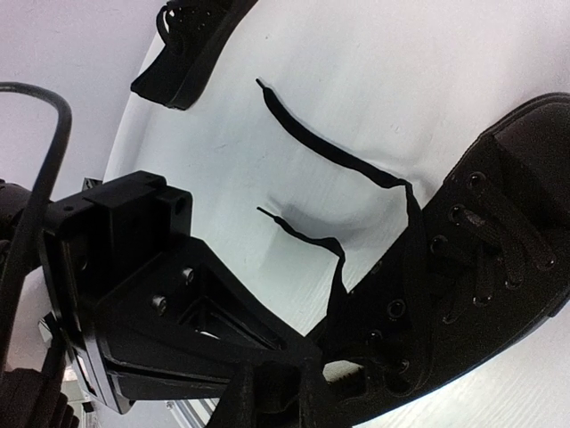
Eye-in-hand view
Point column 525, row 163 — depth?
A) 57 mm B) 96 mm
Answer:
B)
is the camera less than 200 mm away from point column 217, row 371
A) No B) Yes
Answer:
B)
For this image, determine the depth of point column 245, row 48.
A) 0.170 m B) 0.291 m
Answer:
B)
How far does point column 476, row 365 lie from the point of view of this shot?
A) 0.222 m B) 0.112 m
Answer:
B)
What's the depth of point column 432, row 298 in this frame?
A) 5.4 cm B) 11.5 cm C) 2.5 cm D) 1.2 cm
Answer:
B)
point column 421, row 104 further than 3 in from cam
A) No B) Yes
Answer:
B)
